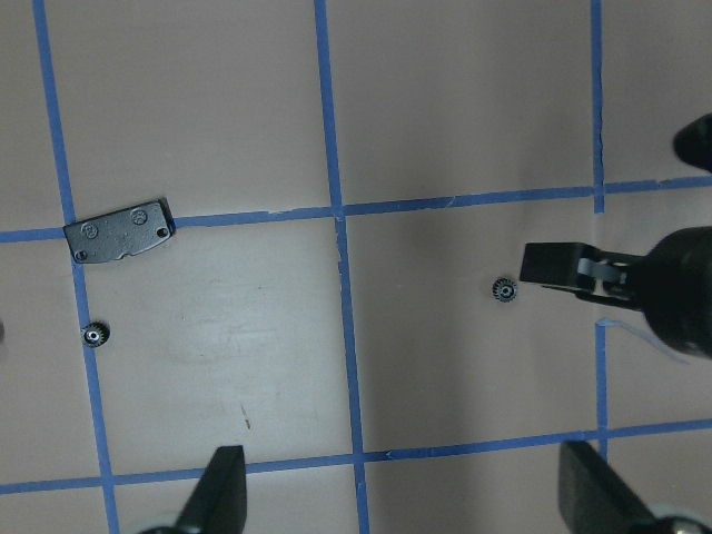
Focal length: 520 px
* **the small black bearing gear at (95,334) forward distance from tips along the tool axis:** 30.5 cm
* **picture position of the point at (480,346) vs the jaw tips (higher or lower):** higher
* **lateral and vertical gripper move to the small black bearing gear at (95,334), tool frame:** 25.5 cm to the left and 3.7 cm down
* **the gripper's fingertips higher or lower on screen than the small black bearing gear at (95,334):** lower
